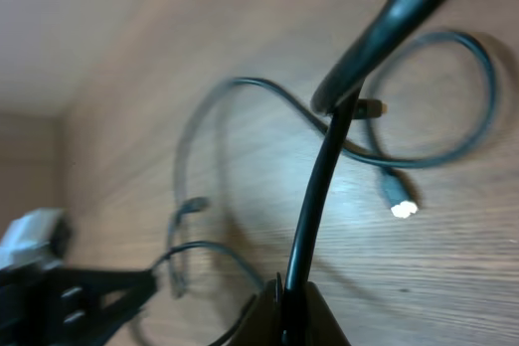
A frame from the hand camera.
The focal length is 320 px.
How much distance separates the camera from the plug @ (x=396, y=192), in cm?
The depth of the plug @ (x=396, y=192) is 20.3 centimetres.

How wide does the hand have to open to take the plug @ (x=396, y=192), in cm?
The real-world width of the plug @ (x=396, y=192) is close to 1.5 centimetres.

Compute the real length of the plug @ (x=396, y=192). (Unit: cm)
The longest visible dimension of the plug @ (x=396, y=192) is 3.4 centimetres.

